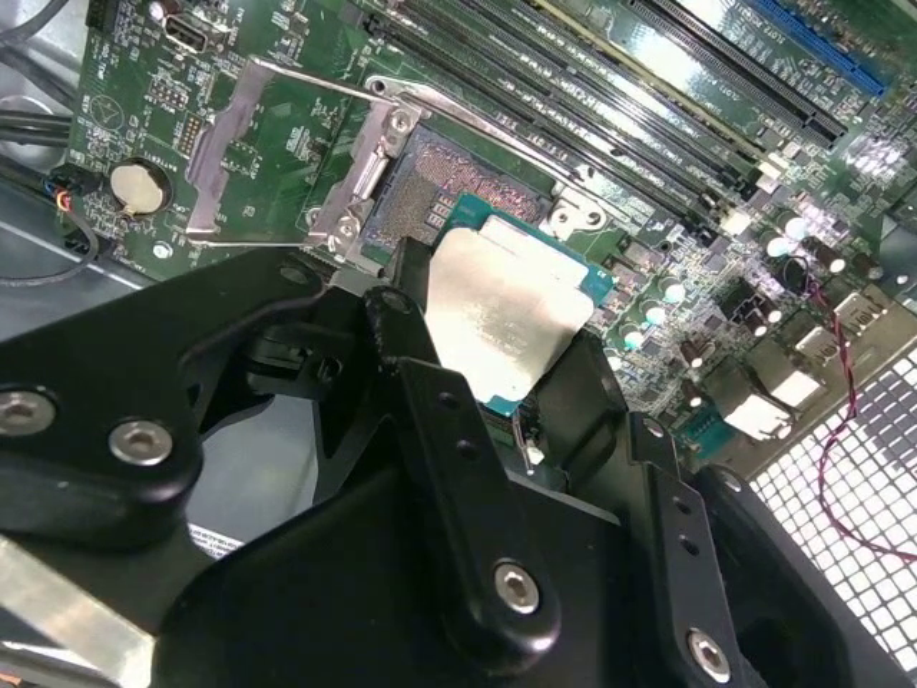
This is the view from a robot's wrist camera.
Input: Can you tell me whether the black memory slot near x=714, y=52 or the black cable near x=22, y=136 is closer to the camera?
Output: black memory slot
